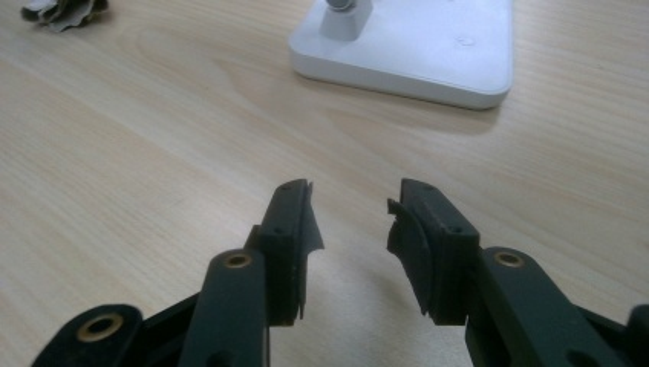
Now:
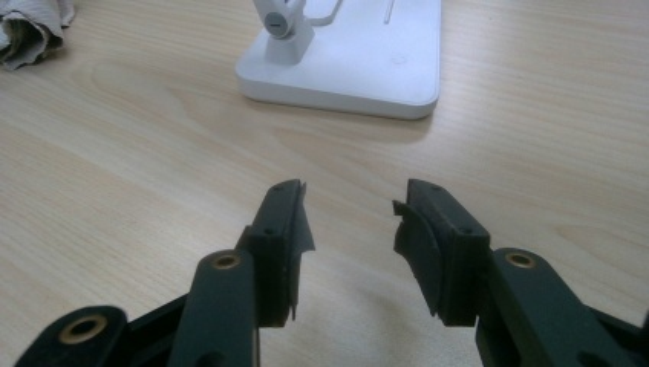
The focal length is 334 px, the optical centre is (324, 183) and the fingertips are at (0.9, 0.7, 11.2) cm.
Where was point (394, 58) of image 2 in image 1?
[460, 40]
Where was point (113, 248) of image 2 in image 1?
[161, 227]
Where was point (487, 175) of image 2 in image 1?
[562, 176]
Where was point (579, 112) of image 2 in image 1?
out of view
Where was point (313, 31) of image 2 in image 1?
[371, 5]
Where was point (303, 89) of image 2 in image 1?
[360, 68]
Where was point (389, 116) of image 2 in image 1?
[453, 104]
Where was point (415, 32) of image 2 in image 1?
[484, 12]
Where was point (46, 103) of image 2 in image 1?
[91, 68]
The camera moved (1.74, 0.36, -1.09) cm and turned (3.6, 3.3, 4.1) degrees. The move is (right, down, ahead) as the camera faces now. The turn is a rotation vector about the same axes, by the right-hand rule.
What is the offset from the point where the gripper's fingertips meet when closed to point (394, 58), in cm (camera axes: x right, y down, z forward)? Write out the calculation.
In image 1: (460, 40)
Lens distortion: small
Without the rotation = (460, 40) rotated by (-3.6, -3.3, -4.1) degrees = (426, 59)
Disparity in x = 426 - 394 = 32 px
Pixels from centre = 426 - 324 = 102 px
Depth = (focal length * move right - pixels from centre * move ahead) / disparity = (334 * 1.74 - 102 * (-1.09)) / 32 = (581.16 - (-111.18)) / 32 = 692.34 / 32 = 21.6 cm
Right of the camera = (x - centre x) * depth / focal length = (394 - 324) * 21.6 / 334 = 4.5 cm
Down from the camera = (y - centre y) * depth / focal length = (58 - 183) * 21.6 / 334 = -8.1 cm
Offset = (right, down, depth) - fingertips = (4.5, -8.1, 21.6) - (0.9, 0.7, 11.2) = (3.6, -8.8, 10.4) cm
Between the fingers? no
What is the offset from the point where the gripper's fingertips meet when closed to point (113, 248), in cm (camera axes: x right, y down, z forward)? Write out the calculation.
In image 1: (161, 227)
Lens distortion: small
Without the rotation = (161, 227) rotated by (-3.6, -3.3, -4.1) degrees = (139, 263)
Disparity in x = 139 - 113 = 26 px
Pixels from centre = 139 - 324 = -185 px
Depth = (focal length * move right - pixels from centre * move ahead) / disparity = (334 * 1.74 - (-185) * (-1.09)) / 26 = (581.16 - 201.65) / 26 = 379.51 / 26 = 14.6 cm
Right of the camera = (x - centre x) * depth / focal length = (113 - 324) * 14.6 / 334 = -9.2 cm
Down from the camera = (y - centre y) * depth / focal length = (248 - 183) * 14.6 / 334 = 2.8 cm
Offset = (right, down, depth) - fingertips = (-9.2, 2.8, 14.6) - (0.9, 0.7, 11.2) = (-10.1, 2.1, 3.4) cm
Between the fingers? no
